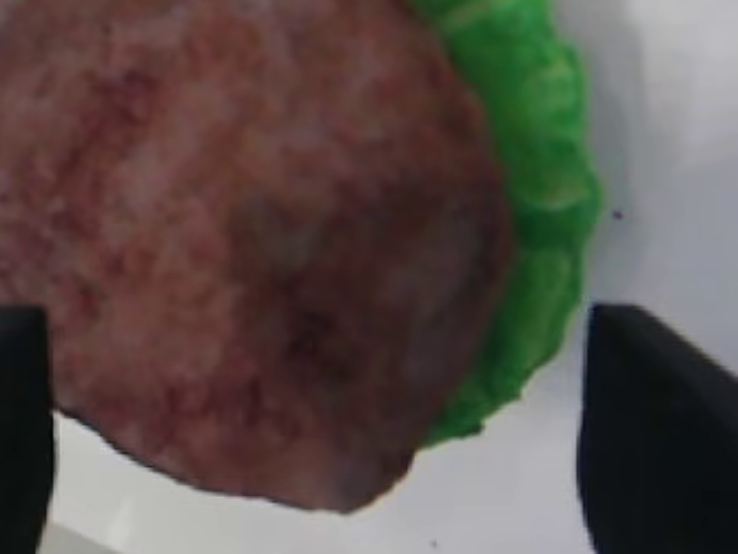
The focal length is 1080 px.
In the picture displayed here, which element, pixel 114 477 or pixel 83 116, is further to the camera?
pixel 114 477

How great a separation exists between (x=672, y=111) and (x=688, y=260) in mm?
24

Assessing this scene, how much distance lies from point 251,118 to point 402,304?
0.100 feet

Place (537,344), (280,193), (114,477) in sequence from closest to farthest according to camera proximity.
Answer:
1. (280,193)
2. (537,344)
3. (114,477)

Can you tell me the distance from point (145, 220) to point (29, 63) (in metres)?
0.029

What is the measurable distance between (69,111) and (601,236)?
87 mm

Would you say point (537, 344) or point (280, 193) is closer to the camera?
point (280, 193)

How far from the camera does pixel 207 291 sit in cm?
13.4

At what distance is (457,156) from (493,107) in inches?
0.70

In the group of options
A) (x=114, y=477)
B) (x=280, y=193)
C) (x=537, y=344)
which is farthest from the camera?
(x=114, y=477)

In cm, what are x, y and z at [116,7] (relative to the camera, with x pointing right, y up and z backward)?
(-3.3, 3.5, -13.8)

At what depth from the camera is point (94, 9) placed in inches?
5.47

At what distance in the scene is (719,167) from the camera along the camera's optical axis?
0.167 m

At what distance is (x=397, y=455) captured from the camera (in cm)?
14.8

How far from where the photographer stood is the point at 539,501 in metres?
0.198

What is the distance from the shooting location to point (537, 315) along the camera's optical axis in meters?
0.159

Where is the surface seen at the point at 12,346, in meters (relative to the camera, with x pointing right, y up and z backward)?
(-0.035, -0.007, -0.107)

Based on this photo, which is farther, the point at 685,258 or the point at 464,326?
the point at 685,258

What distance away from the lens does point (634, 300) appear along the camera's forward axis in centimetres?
17.9

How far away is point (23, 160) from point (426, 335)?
0.058m

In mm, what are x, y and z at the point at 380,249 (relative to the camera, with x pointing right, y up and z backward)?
(1, 3, -135)

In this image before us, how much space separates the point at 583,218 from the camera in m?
0.152

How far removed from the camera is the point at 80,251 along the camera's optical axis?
0.457ft
